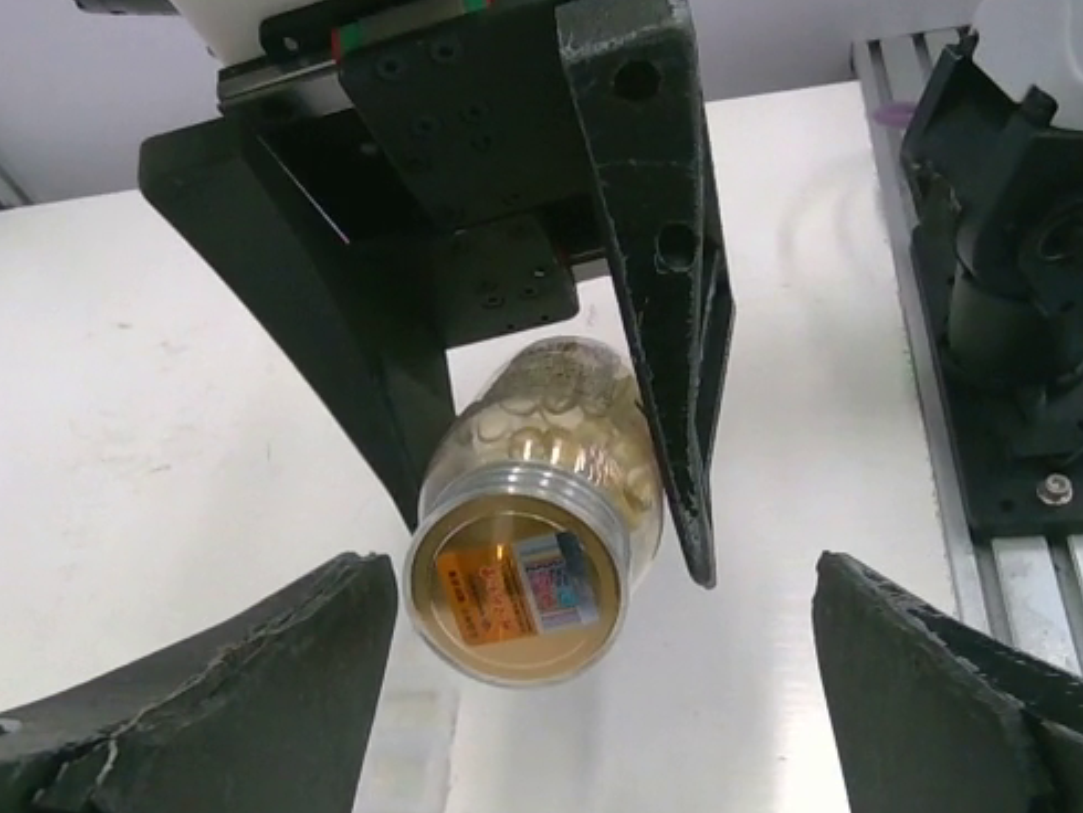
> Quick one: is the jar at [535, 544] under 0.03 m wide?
no
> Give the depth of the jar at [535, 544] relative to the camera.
Around 147 mm.
